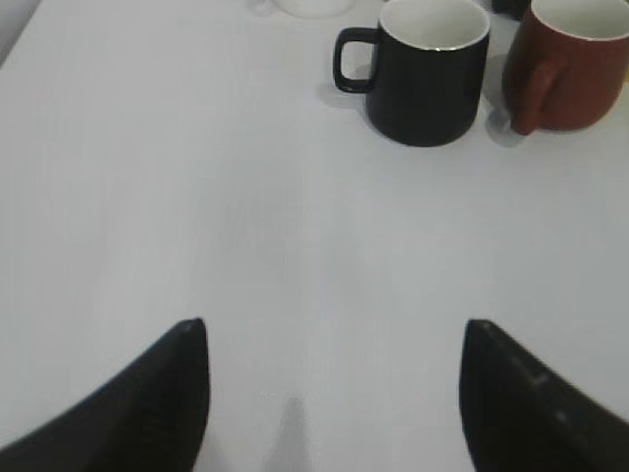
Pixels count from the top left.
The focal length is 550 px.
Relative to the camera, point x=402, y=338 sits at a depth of 0.317 metres.
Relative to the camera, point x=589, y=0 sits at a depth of 0.420 metres.
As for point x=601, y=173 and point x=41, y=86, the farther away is point x=41, y=86.
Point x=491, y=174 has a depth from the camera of 0.402 metres.
